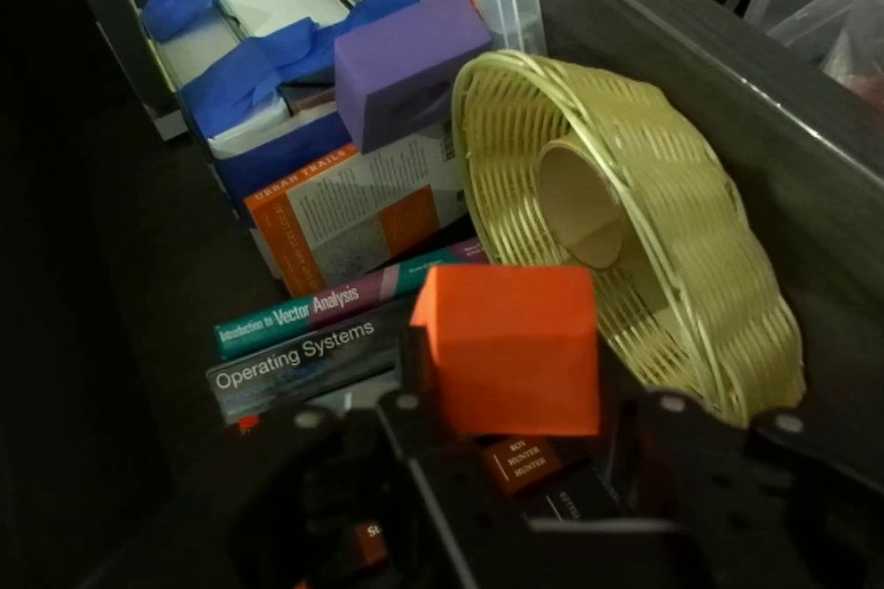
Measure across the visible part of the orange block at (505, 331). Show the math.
Physical size ≈ 3.9 cm
Edge pixels: (505, 266), (505, 435)
Size in the image = 435 - 266 = 169 px
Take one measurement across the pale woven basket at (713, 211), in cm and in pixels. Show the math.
Physical size ≈ 19.1 cm
Edge pixels: (457, 78), (802, 360)
Size in the image = √((802 - 457)² + (360 - 78)²) = 446 px
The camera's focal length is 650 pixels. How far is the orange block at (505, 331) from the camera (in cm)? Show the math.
Distance from the camera = focal length × physical size / size in the image = 650 × 3.9 / 169 = 15.0 cm
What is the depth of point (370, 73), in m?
0.329
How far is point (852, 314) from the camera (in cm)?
24.4
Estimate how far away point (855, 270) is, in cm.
23.3
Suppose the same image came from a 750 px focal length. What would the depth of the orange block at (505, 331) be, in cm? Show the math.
Distance from the camera = focal length × physical size / size in the image = 750 × 3.9 / 169 = 17.3 cm
